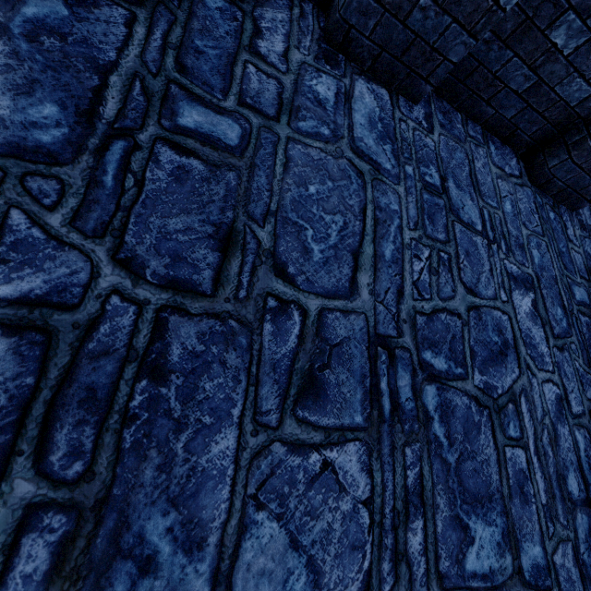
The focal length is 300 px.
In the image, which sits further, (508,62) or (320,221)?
(508,62)

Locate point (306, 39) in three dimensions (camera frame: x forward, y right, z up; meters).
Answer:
(2.12, 0.08, 1.84)

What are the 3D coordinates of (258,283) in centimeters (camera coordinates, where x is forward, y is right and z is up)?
(136, -17, 5)

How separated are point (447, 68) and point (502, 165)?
1.35 metres

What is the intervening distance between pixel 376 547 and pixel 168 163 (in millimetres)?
1895

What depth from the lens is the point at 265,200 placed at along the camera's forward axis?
4.99ft

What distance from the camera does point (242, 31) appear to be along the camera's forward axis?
1.83 m

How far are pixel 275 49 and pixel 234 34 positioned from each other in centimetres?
28

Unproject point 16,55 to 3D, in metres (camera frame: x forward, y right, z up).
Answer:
(1.16, -1.10, 0.94)

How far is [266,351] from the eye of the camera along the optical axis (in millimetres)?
1282

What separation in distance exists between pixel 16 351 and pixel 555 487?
296cm

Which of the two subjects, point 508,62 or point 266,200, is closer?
point 266,200

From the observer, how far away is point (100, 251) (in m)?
1.09

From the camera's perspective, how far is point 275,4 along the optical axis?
2076 millimetres

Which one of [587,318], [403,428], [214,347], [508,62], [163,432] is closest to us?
[163,432]

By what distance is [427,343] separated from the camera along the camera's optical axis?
177cm

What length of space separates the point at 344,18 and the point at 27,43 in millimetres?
1912

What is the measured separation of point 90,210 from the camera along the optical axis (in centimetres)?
112

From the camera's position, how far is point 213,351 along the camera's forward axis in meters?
1.18

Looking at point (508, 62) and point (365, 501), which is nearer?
point (365, 501)

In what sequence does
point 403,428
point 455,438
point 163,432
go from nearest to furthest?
point 163,432 → point 403,428 → point 455,438

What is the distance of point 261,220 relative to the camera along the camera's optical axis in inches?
58.1

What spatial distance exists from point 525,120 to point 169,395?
4.10m
